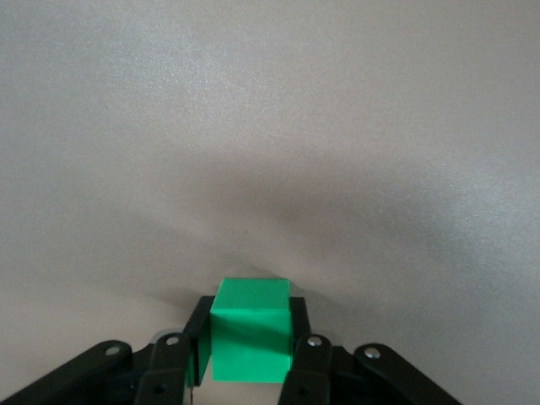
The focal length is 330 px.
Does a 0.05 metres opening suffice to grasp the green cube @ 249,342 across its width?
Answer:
Yes.
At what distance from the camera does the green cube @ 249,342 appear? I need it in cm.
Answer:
13.7 centimetres.
